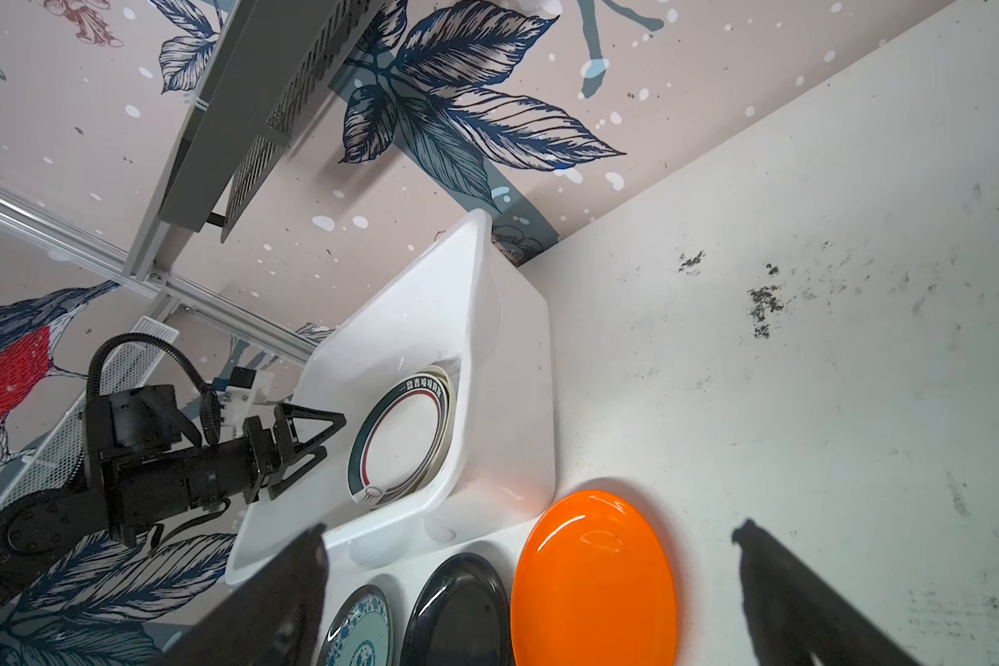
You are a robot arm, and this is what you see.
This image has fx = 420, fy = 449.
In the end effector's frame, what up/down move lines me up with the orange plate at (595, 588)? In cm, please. down 24.4
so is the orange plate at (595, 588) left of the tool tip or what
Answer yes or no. No
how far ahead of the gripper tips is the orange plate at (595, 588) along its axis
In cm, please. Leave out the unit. 13.9
